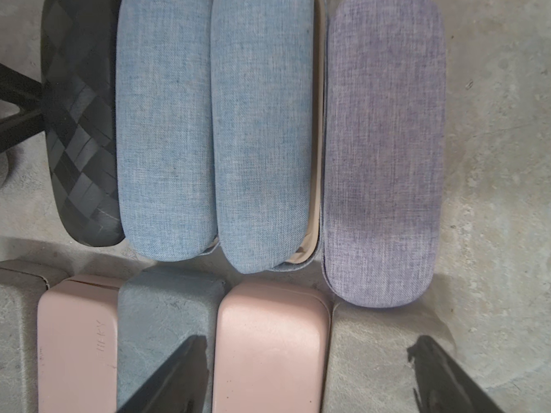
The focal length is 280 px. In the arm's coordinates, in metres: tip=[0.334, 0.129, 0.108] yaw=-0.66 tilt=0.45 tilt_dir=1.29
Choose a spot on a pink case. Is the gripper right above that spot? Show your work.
Pink case: pixel (274, 321)
Going straight down, the gripper lands at: (330, 276)
Gap right in the image ≈ -0.034 m
Gap up in the image ≈ -0.029 m
Image right, in the arm's axes = (cos(yaw), sin(yaw)) = (cos(-0.66), sin(-0.66)) = (0.790, -0.613)
Image up, in the arm's axes = (-sin(yaw), cos(yaw)) = (0.613, 0.790)
Move = gap right × image right + gap up × image up = -0.034 × (0.790, -0.613) + (-0.029) × (0.613, 0.790) = (-0.045, -0.002) m
Target = tip + move = (0.334, 0.129) + (-0.045, -0.002) = (0.289, 0.127) m
Length of the move = √((-0.045)² + (-0.002)²) = 0.045 m
Lined up (within 0.02 m)? 0.045 ≥ 0.02, so no
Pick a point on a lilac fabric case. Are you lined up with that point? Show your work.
Lilac fabric case: pixel (382, 195)
Going straight down, the gripper lands at: (330, 276)
Gap right in the image ≈ 0.027 m
Gap up in the image ≈ 0.044 m
Image right, in the arm's axes = (cos(yaw), sin(yaw)) = (cos(-0.66), sin(-0.66)) = (0.790, -0.613)
Image up, in the arm's axes = (-sin(yaw), cos(yaw)) = (0.613, 0.790)
Move = gap right × image right + gap up × image up = 0.027 × (0.790, -0.613) + 0.044 × (0.613, 0.790) = (0.048, 0.018) m
Target = tip + move = (0.334, 0.129) + (0.048, 0.018) = (0.382, 0.147) m
Length of the move = √(0.048² + 0.018²) = 0.051 m
Lined up (within 0.02 m)? 0.051 ≥ 0.02, so no
